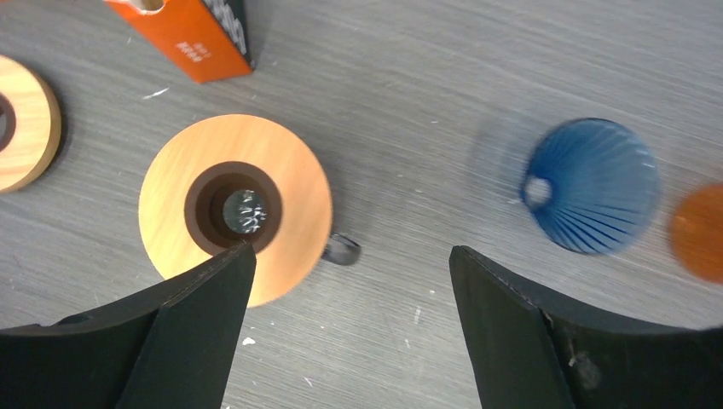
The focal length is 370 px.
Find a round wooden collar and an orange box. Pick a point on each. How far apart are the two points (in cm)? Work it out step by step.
Round wooden collar: at (234, 153), depth ≈ 22.7 cm
Orange box: at (194, 29), depth ≈ 24.2 cm
Gap across the image ≈ 9.1 cm
Depth gap = 24.2 - 22.7 = 1.5 cm
Straight-line distance = √(gap across the image² + depth gap²) = √(9.1² + 1.5²) = 9.2 cm
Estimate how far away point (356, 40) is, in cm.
33.5
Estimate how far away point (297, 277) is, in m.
0.225
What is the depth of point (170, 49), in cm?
26.4
